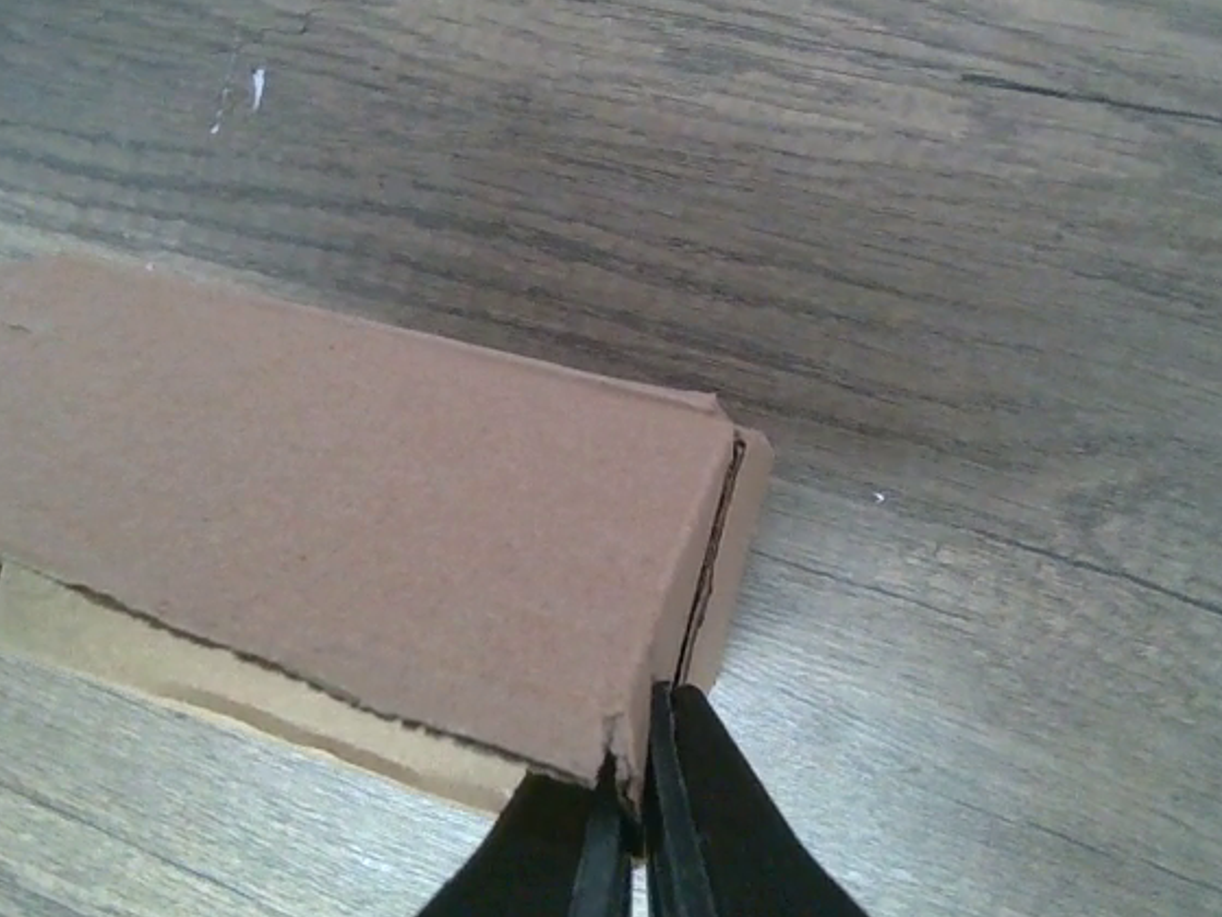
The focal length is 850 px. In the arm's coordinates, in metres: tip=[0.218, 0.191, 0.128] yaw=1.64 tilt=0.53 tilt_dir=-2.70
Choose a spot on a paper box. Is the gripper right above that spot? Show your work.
Paper box: pixel (422, 557)
Going straight down, the gripper lands at: (638, 735)
Gap right in the picture ≈ -0.019 m
Gap up in the picture ≈ 0.021 m
Picture right, in the arm's axes = (cos(yaw), sin(yaw)) = (cos(1.64), sin(1.64)) = (-0.069, 0.998)
Picture up, in the arm's axes = (-sin(yaw), cos(yaw)) = (-0.998, -0.069)
Move = gap right * picture right + gap up * picture up = -0.019 * (-0.069, 0.998) + 0.021 * (-0.998, -0.069) = (-0.020, -0.020) m
Goal = tip + move = (0.218, 0.191) + (-0.020, -0.020) = (0.198, 0.171) m
Length of the move = sqrt((-0.020)^2 + (-0.020)^2) = 0.028 m
Lined up (within 0.02 m)? 0.028 >= 0.02, so no
